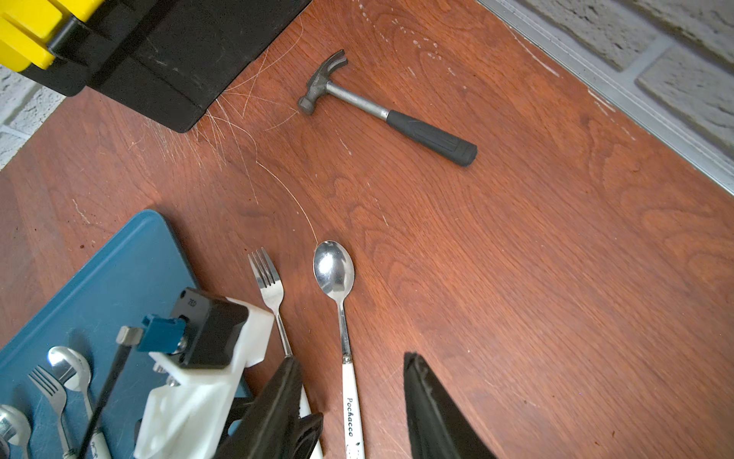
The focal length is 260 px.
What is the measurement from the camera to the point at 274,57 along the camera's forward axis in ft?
0.965

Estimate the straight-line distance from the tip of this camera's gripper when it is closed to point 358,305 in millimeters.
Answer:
129

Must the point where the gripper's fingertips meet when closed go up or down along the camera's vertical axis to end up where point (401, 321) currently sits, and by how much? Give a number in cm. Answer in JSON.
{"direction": "down", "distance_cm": 2.2}

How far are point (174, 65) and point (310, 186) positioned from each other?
0.167 m

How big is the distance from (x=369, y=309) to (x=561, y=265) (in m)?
0.151

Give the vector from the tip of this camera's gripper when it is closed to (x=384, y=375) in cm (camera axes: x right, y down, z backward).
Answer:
(2.2, 6.2, -11.3)

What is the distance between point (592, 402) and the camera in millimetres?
173

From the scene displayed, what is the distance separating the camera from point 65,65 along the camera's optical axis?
188 mm

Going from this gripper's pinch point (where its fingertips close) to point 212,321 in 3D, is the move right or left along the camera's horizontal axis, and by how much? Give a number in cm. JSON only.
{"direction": "left", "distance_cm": 8.4}

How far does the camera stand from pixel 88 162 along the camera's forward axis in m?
0.349

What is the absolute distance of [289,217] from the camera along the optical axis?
255mm

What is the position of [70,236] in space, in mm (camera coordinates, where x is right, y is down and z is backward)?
(-371, 12, -332)

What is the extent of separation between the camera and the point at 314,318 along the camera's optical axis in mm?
232

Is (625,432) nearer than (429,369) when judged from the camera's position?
No

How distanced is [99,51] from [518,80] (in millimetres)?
338

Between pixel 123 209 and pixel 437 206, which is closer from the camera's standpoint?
pixel 437 206

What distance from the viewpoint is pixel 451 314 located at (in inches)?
8.02

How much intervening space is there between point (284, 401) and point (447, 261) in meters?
0.169

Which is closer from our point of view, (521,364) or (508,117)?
(521,364)

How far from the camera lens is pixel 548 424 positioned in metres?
0.177

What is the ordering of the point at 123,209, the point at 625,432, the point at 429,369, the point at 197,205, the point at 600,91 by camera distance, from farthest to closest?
the point at 123,209, the point at 197,205, the point at 600,91, the point at 625,432, the point at 429,369

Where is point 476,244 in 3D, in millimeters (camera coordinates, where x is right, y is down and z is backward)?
(97, 13, -208)

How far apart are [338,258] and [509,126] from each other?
0.587ft

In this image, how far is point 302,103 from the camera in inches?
10.00

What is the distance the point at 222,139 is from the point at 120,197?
156 mm

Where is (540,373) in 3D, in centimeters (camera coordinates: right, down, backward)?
(13.1, 9.8, -18.3)

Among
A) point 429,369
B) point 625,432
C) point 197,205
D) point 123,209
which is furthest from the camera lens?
point 123,209
